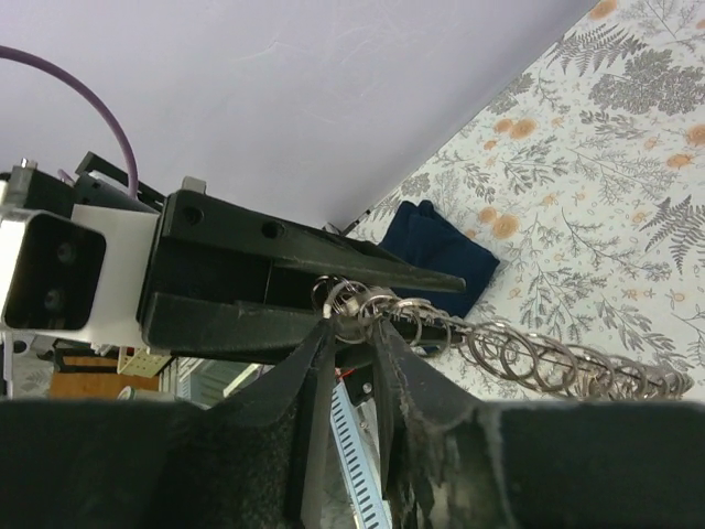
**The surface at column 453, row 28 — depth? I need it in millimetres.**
726 millimetres

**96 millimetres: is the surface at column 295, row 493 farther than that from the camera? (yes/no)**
no

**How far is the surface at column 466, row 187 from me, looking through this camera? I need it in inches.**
27.3 inches

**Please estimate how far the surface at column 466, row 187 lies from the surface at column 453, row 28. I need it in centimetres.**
28.1 centimetres

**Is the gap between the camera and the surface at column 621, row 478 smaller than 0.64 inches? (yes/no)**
no

